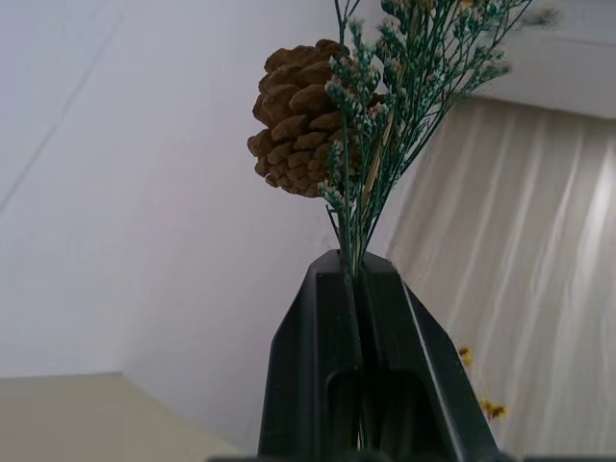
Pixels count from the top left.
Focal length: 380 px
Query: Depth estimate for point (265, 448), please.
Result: 0.064m
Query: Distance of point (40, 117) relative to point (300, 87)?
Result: 0.609m
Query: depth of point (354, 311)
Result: 0.069m
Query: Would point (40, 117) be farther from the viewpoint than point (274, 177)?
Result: Yes
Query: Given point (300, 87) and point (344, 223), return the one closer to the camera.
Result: Point (344, 223)
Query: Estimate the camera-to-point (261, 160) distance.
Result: 0.119m
